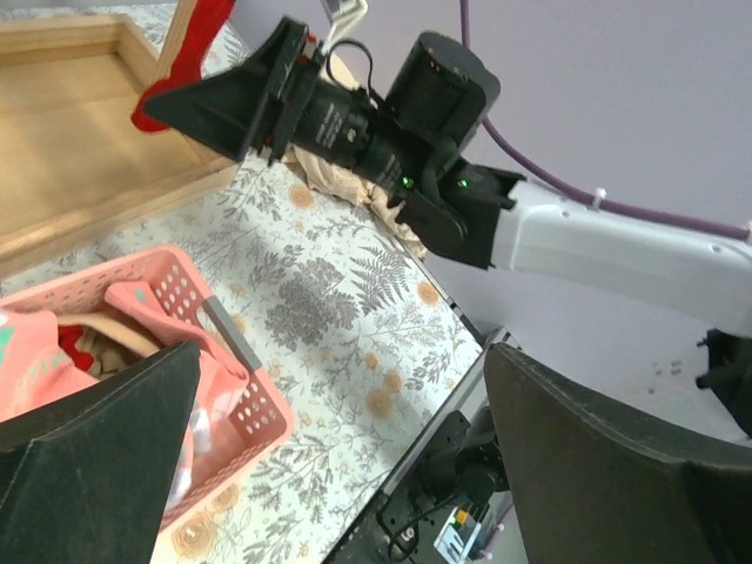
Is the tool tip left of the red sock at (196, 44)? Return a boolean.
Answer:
false
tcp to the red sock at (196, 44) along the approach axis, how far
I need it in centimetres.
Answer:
approx. 28.6 cm
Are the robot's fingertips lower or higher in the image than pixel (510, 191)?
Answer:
lower
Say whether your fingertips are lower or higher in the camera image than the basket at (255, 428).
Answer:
higher
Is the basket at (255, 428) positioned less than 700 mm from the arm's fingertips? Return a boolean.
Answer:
true
